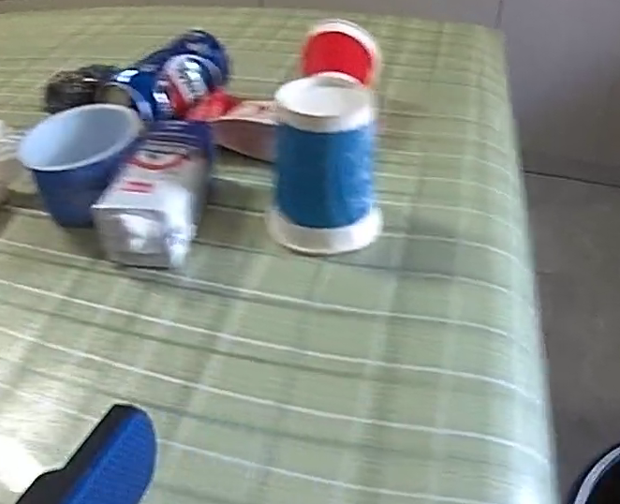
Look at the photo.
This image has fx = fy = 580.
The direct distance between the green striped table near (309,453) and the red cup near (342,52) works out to thirty-one centimetres.
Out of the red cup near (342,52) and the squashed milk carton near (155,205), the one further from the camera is the red cup.
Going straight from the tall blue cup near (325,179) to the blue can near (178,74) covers nineteen centimetres.
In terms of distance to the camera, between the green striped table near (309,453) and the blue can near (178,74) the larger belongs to the blue can.
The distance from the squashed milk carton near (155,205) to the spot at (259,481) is sixteen centimetres.
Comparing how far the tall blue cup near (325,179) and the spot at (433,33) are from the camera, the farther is the spot at (433,33).
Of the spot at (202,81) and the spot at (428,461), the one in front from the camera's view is the spot at (428,461).
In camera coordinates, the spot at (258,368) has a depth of twenty-seven centimetres.
